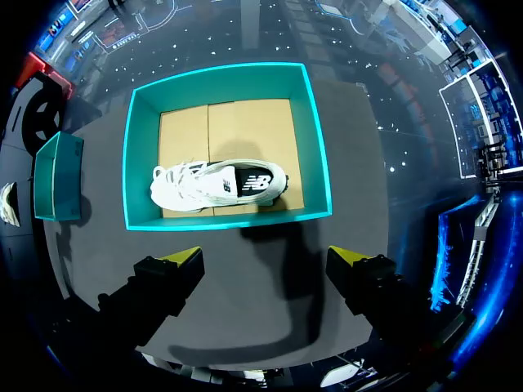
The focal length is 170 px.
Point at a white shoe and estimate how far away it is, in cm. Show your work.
Position in the image: (216, 184)
Opposite edges: (217, 162), (221, 207)
Size in the image = √((221 - 217)² + (207 - 162)²) = 45 px
Real size ≈ 8.3 cm
Depth = focal length · real size / size in the image = 170 · 8.3 / 45 = 31.4 cm
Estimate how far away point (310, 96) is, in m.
0.279
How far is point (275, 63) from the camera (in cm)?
27.5
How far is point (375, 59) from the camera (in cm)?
46.7
